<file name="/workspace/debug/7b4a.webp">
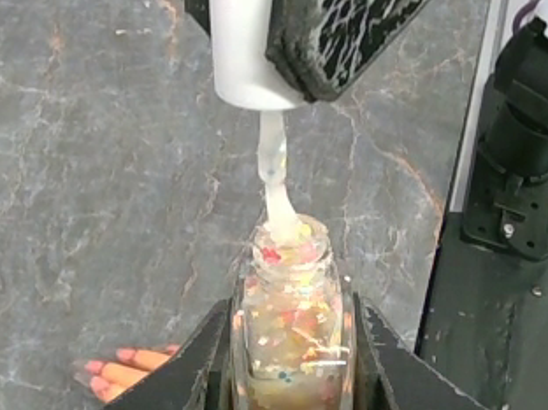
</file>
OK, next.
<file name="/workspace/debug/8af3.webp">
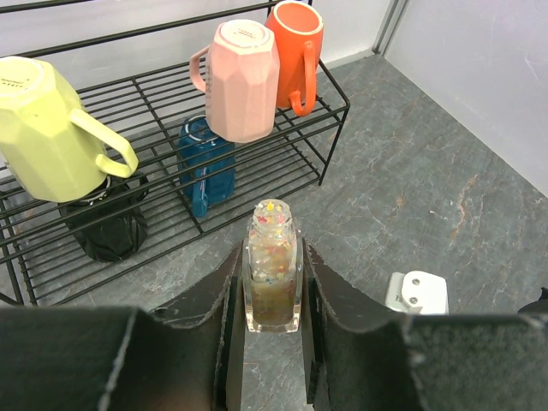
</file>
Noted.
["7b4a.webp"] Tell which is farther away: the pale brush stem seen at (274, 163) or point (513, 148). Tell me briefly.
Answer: It's point (513, 148).
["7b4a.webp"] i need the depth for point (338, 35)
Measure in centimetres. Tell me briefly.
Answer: Around 8.7 centimetres.
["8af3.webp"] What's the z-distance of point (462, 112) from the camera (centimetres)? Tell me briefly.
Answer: That's 72.8 centimetres.
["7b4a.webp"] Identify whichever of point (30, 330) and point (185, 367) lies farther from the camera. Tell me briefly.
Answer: Farther: point (30, 330)
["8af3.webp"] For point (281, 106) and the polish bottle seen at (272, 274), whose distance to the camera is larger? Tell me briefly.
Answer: Point (281, 106).
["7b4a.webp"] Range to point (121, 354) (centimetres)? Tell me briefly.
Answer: Somewhere near 44.6 centimetres.
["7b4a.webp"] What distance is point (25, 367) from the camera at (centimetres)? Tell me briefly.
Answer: About 44.6 centimetres.
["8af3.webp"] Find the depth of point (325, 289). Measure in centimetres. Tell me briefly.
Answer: Depth: 9.5 centimetres.
